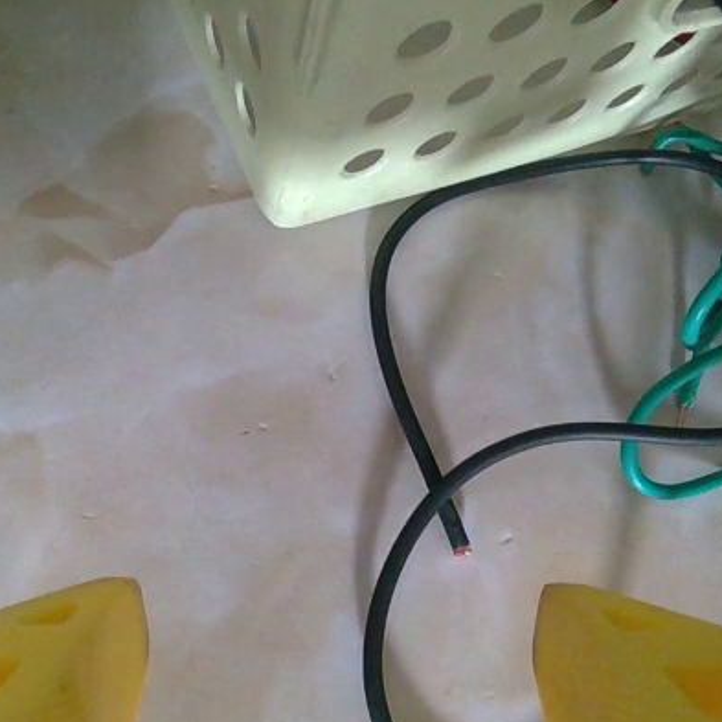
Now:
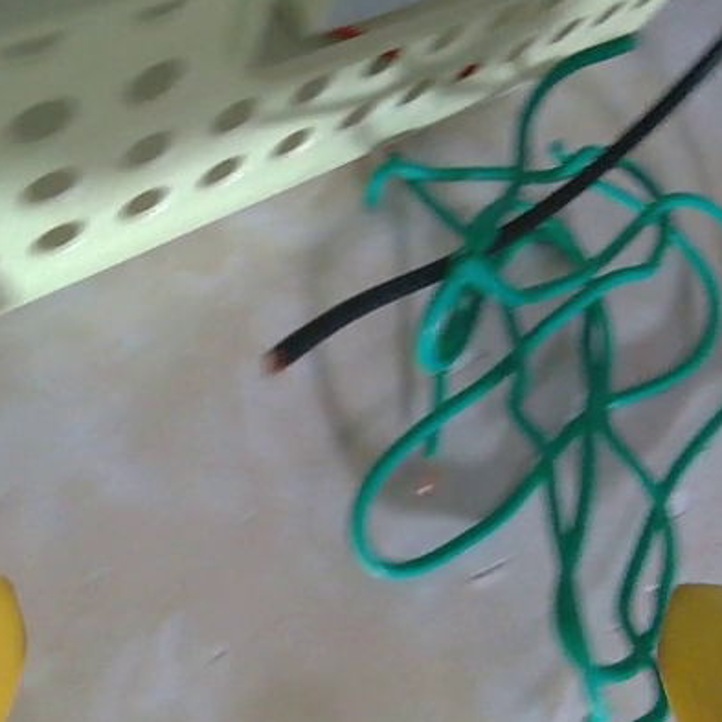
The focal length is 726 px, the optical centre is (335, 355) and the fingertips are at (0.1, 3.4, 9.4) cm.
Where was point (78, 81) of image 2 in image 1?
out of view
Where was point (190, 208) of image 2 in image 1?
[522, 144]
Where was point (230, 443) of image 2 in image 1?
[525, 358]
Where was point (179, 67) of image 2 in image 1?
out of view
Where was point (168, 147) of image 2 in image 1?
[557, 76]
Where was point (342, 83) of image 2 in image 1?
[695, 44]
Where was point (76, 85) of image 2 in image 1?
out of view
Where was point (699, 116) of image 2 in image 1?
out of view
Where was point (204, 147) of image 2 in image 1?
[576, 83]
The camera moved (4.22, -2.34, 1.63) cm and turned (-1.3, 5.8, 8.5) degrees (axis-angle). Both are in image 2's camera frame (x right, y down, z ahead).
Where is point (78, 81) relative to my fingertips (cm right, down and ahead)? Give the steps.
Match in image 1: out of view, so can't triangulate
Estimated depth ≈ 8.1 cm
Right of the camera = (x - centre x) · depth / focal length = (78 - 335) · 8.1 / 726 = -2.9 cm
Down from the camera = (y - centre y) · depth / focal length = (81 - 355) · 8.1 / 726 = -3.1 cm
From the fingertips = (right, down, depth) - fingertips = (-2.9, -3.1, 8.1) - (0.1, 3.4, 9.4) = (-3.0, -6.5, -1.3) cm
Is that point where the fingertips would close? no
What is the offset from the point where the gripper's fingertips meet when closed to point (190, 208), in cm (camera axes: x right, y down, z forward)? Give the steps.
Match in image 1: (522, 144)
Lens distortion: small
Corrected for the turn = (522, 144) rotated by (1.3, -5.8, -8.5) degrees = (413, 110)
Shift in x = 413 - 190 = 223 px
Pixels from centre = 413 - 335 = 78 px
Depth = (focal length · move right - pixels from centre · move ahead) / shift = (726 · 4.22 - 78 · 1.63) / 223 = (3063.72 - 127.14) / 223 = 2936.58 / 223 = 13.2 cm
Right of the camera = (x - centre x) · depth / focal length = (190 - 335) · 13.2 / 726 = -2.6 cm
Down from the camera = (y - centre y) · depth / focal length = (208 - 355) · 13.2 / 726 = -2.7 cm
From the fingertips = (right, down, depth) - fingertips = (-2.6, -2.7, 13.2) - (0.1, 3.4, 9.4) = (-2.7, -6.1, 3.8) cm
Is that point where the fingertips would close? no
